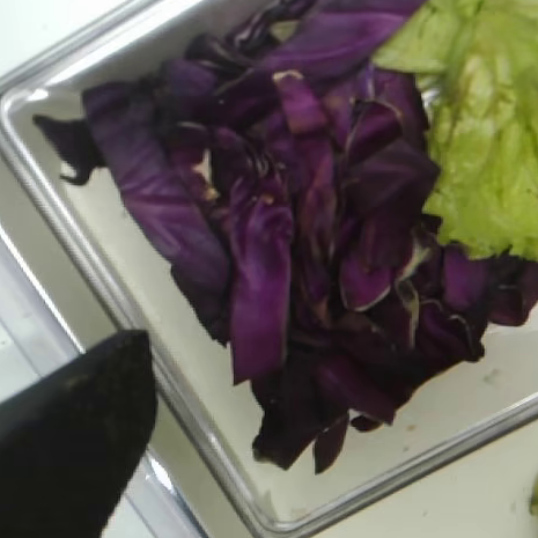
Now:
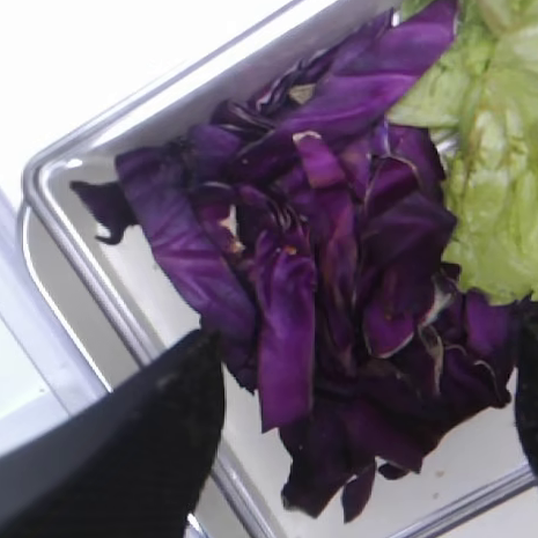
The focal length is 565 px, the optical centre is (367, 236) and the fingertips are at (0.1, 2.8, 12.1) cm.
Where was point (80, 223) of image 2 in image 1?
[43, 161]
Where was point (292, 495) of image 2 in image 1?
[263, 447]
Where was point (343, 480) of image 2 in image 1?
[315, 433]
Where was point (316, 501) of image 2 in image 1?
[287, 453]
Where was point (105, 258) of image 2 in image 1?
[71, 200]
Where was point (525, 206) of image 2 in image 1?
[509, 158]
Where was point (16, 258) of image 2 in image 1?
out of view
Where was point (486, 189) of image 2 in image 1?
[471, 138]
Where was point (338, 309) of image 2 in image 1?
[315, 261]
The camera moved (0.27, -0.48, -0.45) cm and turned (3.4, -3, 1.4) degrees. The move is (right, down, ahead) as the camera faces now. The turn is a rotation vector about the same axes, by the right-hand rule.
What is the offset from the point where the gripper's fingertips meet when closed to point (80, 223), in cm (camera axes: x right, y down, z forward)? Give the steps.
Match in image 1: (43, 161)
Lens distortion: small
Without the rotation = (43, 161) rotated by (-3.4, 3, -1.4) degrees = (82, 204)
Disparity in y = 204 - 223 = -19 px
Pixels from centre = 204 - 236 = -32 px
Depth = (focal length * move down - pixels from centre * move ahead) / disparity = (565 * (-0.48) - (-32) * (-0.45)) / (-19) = (-271.2 - 14.4) / (-19) = -285.6 / (-19) = 15.0 cm
Right of the camera = (x - centre x) * depth / focal length = (80 - 367) * 15.0 / 565 = -7.6 cm
Down from the camera = (y - centre y) * depth / focal length = (223 - 236) * 15.0 / 565 = -0.3 cm
Offset = (right, down, depth) - fingertips = (-7.6, -0.3, 15.0) - (0.1, 2.8, 12.1) = (-7.7, -3.1, 2.9) cm
Between the fingers? no
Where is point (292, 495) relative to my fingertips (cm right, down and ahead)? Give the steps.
Match in image 1: (263, 447)
Lens distortion: small, but the parallax is too slight for a reliable depth
Estimated depth ≈ 16.3 cm
Right of the camera = (x - centre x) * depth / focal length = (292 - 367) * 16.3 / 565 = -2.2 cm
Down from the camera = (y - centre y) * depth / focal length = (495 - 236) * 16.3 / 565 = 7.5 cm
Offset = (right, down, depth) - fingertips = (-2.2, 7.5, 16.3) - (0.1, 2.8, 12.1) = (-2.3, 4.7, 4.2) cm
Between the fingers? no
